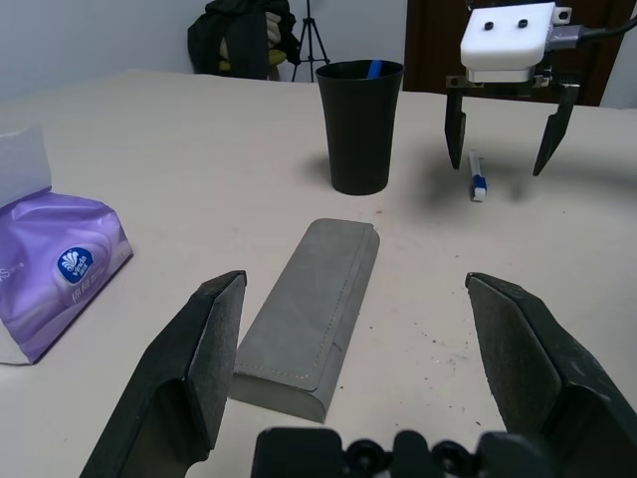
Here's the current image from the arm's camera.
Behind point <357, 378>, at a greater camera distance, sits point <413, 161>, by 9.2 inches.
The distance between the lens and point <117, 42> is 56.5 inches.
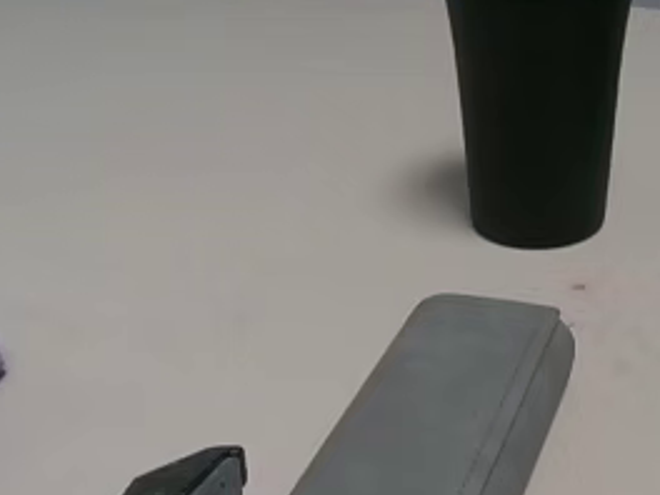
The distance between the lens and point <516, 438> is 10.7 inches.
